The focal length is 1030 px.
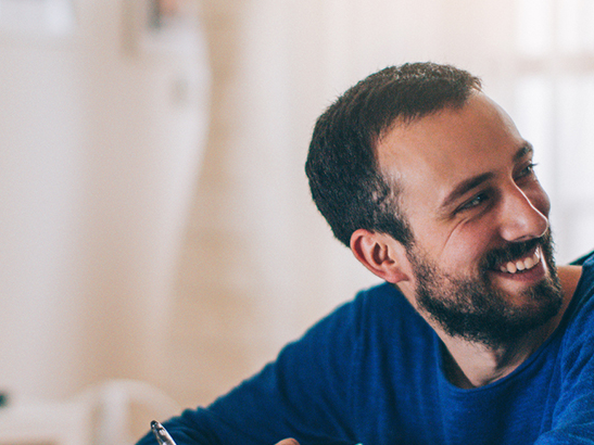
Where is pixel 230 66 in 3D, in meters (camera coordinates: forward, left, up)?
(2.96, 0.19, 0.45)

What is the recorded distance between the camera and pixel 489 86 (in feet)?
8.10

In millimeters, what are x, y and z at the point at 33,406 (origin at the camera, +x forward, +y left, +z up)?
(2624, 670, -468)

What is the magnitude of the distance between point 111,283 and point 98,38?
2.50ft

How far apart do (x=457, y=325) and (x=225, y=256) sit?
191 cm

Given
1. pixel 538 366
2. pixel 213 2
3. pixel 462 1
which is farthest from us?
pixel 213 2

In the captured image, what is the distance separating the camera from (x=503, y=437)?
3.59 ft

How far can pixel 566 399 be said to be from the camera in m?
0.94

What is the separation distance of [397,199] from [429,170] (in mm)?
65

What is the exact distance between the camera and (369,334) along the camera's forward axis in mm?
1276

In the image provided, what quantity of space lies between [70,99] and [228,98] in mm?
528

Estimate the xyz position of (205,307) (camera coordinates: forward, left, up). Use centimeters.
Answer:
(300, 27, -25)

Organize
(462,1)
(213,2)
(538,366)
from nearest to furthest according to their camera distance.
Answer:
(538,366), (462,1), (213,2)

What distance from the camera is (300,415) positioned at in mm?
1299

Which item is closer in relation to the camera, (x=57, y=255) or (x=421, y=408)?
(x=421, y=408)

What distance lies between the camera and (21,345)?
306 centimetres

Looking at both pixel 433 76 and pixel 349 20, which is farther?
pixel 349 20

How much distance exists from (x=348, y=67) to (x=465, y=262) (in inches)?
69.2

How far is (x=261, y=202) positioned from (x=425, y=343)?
1741 mm

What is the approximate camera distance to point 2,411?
2470 mm

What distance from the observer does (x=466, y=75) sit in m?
1.13

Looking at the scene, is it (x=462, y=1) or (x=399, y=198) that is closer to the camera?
(x=399, y=198)

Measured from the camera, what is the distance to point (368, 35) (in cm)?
271
